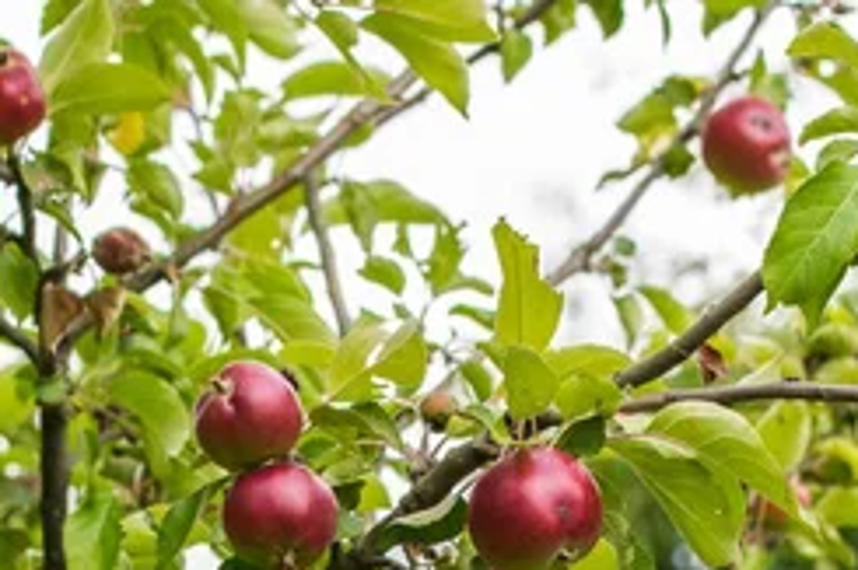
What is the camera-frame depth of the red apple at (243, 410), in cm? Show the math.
Opposite edges: (246, 360), (246, 472)
Actual size across the line of sight ~ 4.9 cm
Size in pixels = 472 - 360 = 112 px
Focal length ~ 5610 px
Depth = focal length * actual size / size in pixels = 5610 * 4.9 / 112 = 245.4 cm
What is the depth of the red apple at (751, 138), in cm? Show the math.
Opposite edges: (746, 93), (745, 195)
Actual size across the line of sight ~ 5.9 cm
Size in pixels = sqrt((746 - 745)**2 + (195 - 93)**2) = 102 px
Depth = focal length * actual size / size in pixels = 5610 * 5.9 / 102 = 324.5 cm
